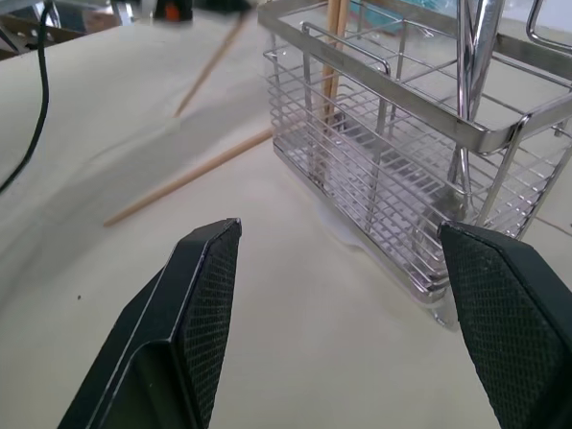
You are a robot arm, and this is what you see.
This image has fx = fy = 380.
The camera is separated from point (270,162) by 36.5 cm.
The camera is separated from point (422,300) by 24.8 cm.
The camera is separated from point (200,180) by 35.2 cm.
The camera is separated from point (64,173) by 37.2 cm.
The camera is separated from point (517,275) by 6.7 cm.
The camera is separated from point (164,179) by 35.6 cm.
